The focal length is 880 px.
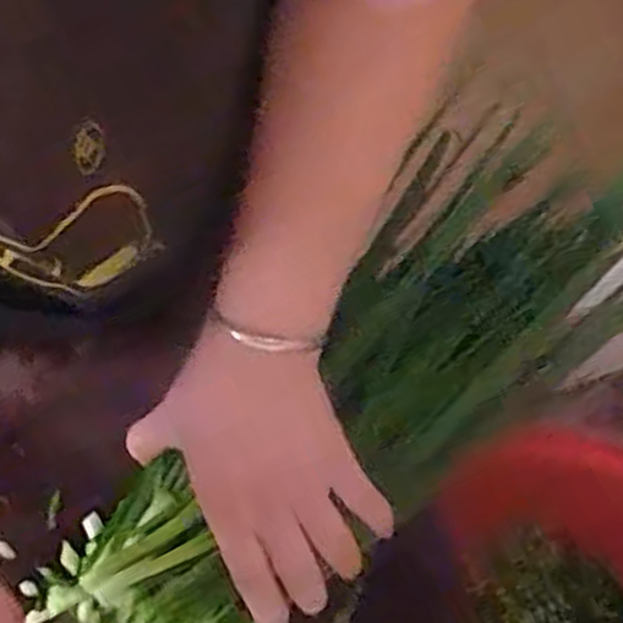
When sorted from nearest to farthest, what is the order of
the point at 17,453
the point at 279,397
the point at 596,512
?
the point at 279,397 < the point at 17,453 < the point at 596,512

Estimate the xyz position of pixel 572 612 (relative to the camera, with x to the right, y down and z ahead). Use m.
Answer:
(0.219, 0.252, 0.746)

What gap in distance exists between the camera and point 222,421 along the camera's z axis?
424 mm

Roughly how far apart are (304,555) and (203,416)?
0.271 ft

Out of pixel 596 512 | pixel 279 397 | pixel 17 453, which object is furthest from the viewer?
pixel 596 512

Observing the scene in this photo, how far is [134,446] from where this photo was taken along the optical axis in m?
0.458

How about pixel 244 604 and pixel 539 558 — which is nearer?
pixel 244 604

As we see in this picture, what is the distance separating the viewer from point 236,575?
0.430m

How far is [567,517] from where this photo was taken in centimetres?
76.0

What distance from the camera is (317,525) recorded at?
42.6 centimetres

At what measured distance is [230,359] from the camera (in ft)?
1.361

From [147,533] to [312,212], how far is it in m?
0.189

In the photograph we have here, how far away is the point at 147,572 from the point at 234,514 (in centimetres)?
5.6

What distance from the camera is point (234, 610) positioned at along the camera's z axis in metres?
0.435

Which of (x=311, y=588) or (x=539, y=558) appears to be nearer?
(x=311, y=588)

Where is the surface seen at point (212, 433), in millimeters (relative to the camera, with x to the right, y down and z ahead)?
(-48, 59, 427)

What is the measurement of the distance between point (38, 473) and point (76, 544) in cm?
4.4

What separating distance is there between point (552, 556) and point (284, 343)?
0.480 m

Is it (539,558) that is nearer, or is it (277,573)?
(277,573)

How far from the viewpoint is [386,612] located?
0.472 metres

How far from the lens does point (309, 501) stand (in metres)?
0.423

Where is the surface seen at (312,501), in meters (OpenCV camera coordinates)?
(0.001, 0.090, 0.423)

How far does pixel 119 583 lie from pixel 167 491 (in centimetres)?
5.0
